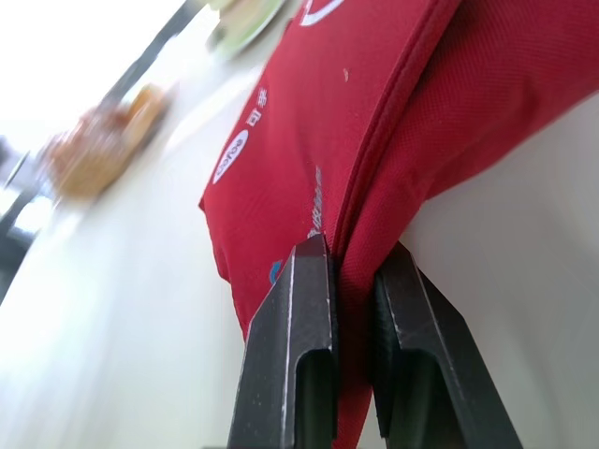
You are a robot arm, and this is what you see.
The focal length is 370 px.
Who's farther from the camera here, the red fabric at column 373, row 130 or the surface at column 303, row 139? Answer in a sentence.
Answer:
It's the surface at column 303, row 139.
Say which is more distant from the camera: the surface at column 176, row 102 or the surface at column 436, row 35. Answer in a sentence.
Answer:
I'd go with the surface at column 176, row 102.
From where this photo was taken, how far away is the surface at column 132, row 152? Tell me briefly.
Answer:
48.1 cm.
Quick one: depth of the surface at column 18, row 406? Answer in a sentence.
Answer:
I'd say 36.2 cm.
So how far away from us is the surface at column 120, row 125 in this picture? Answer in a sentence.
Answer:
The camera is 45.2 cm from the surface at column 120, row 125.
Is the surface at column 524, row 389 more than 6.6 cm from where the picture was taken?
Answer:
Yes
